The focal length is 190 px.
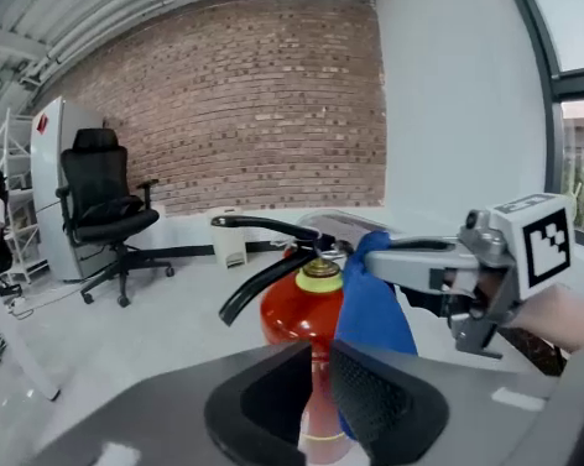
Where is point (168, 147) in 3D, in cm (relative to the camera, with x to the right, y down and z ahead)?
(-106.3, -74.0, 143.3)

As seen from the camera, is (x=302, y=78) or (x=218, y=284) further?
(x=302, y=78)

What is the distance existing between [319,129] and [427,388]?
1620mm

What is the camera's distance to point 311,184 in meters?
1.497

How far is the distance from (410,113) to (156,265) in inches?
79.67

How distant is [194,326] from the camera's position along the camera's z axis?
0.697 metres

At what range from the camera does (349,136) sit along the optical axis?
1395mm

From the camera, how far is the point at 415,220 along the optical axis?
1.088 metres

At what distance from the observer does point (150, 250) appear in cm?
158.5

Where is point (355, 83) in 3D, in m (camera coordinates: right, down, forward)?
(0.481, -1.254, 1.279)

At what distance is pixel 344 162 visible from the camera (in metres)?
1.448

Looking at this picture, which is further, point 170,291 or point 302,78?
point 302,78

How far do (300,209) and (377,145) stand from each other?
33.67 inches

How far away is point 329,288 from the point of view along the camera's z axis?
160 mm

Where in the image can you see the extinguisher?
[293,302]

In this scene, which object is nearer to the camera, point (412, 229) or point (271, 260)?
point (412, 229)

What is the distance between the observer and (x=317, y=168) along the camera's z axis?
4.813ft

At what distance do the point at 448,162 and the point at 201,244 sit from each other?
1.858m
